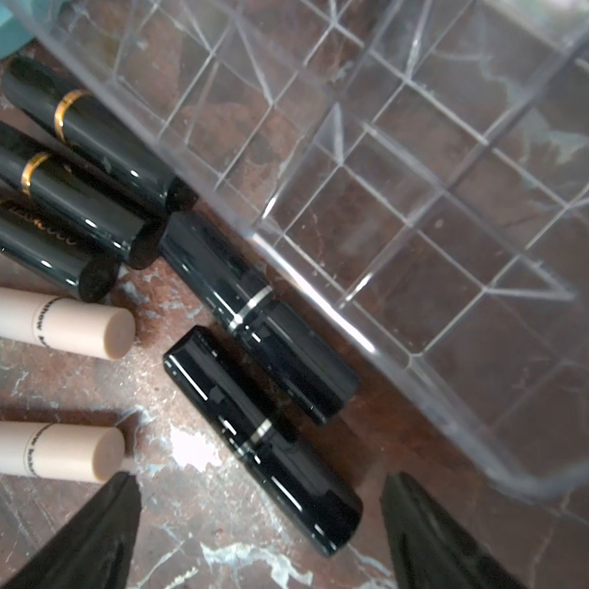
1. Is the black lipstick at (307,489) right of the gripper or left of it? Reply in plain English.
Right, that's it.
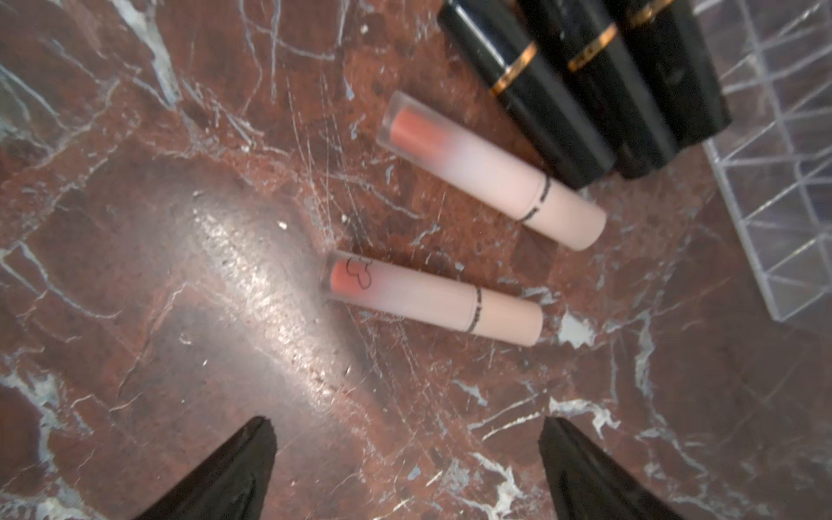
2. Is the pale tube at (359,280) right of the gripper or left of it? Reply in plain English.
Left, that's it.
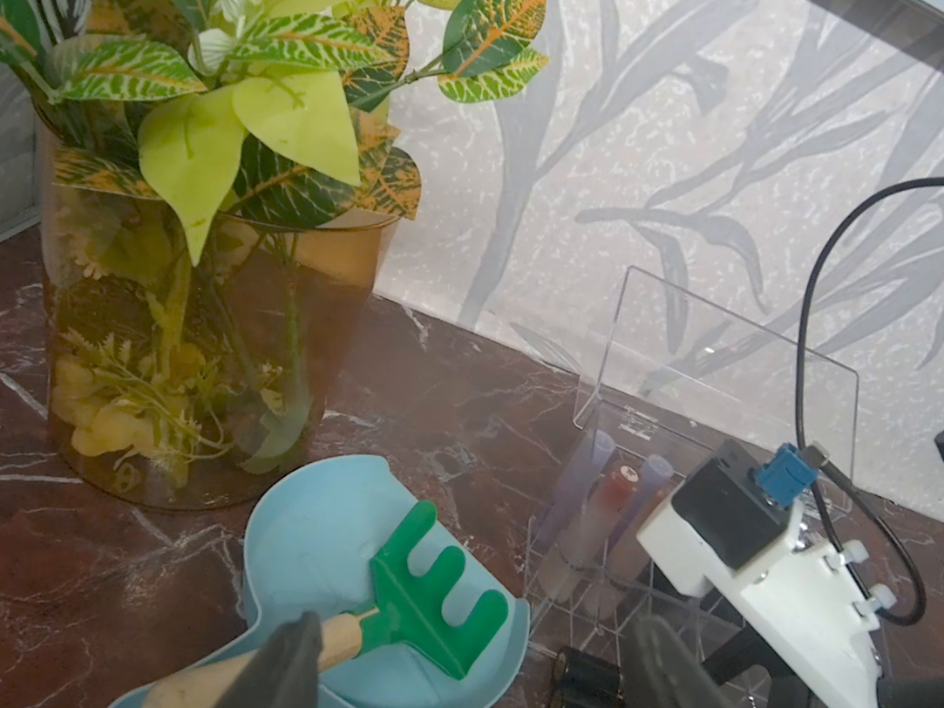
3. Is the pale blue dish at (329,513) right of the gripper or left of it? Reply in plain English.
Left, that's it.
